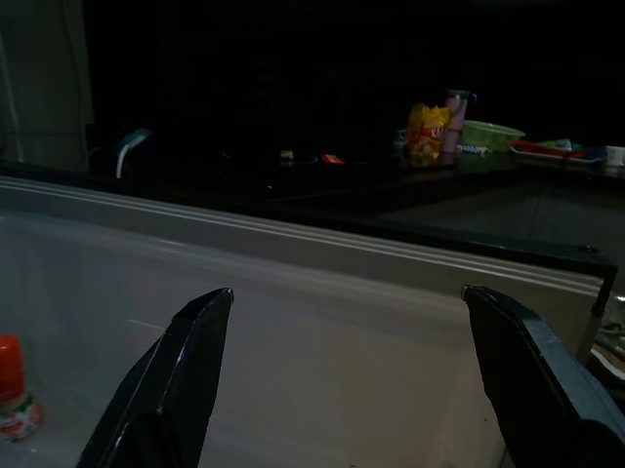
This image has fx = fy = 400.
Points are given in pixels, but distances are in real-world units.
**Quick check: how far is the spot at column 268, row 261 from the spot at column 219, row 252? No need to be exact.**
About 39 mm.

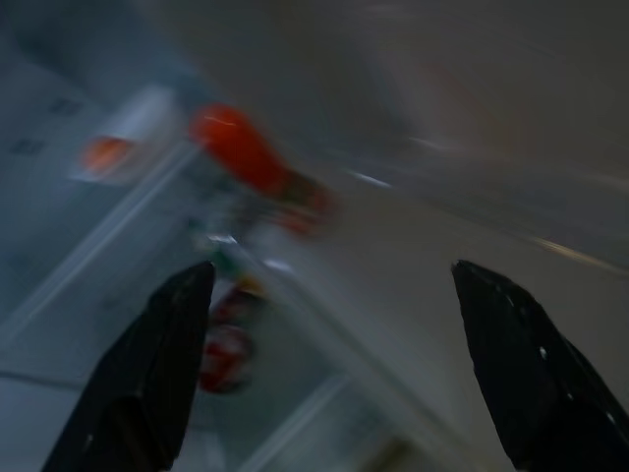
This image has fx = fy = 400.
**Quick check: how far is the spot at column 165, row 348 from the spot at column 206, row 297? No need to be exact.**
About 29 mm.

